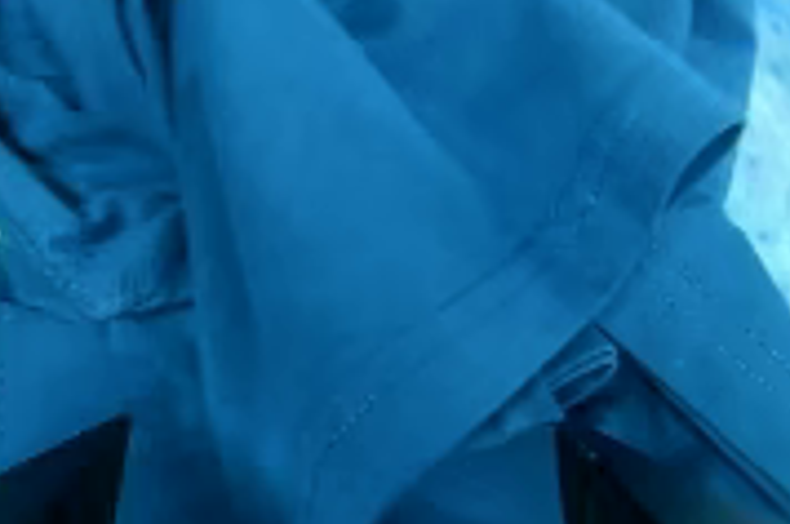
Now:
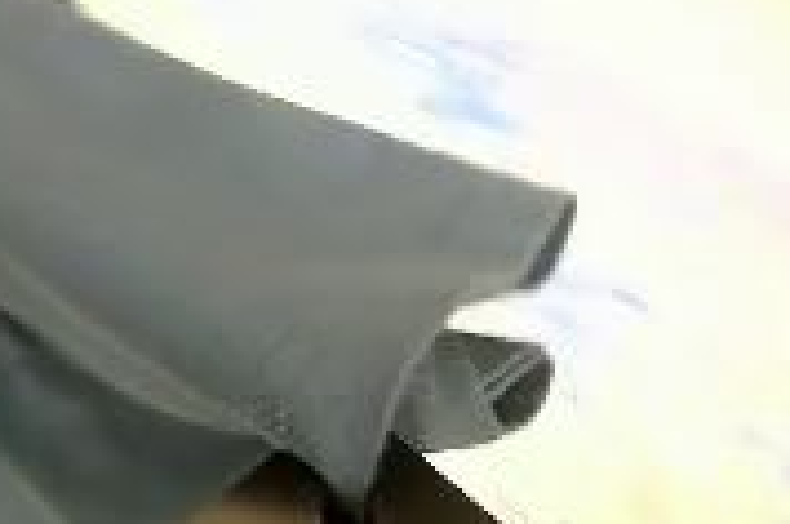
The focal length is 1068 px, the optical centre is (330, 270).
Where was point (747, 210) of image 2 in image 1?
out of view
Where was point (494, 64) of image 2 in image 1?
out of view
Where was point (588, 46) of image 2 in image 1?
out of view
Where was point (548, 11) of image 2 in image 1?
out of view
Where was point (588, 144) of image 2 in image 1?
out of view
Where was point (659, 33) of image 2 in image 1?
out of view
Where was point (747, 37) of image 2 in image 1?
out of view
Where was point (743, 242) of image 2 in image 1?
out of view
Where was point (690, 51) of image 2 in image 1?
out of view
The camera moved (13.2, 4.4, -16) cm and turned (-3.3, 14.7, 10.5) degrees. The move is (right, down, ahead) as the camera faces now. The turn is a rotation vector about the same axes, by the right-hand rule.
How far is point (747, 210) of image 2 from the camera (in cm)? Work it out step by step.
Match in image 1: out of view, so can't triangulate
Depth ≈ 53.4 cm
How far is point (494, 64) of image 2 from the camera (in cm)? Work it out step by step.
Match in image 1: out of view, so can't triangulate
Depth ≈ 51.1 cm
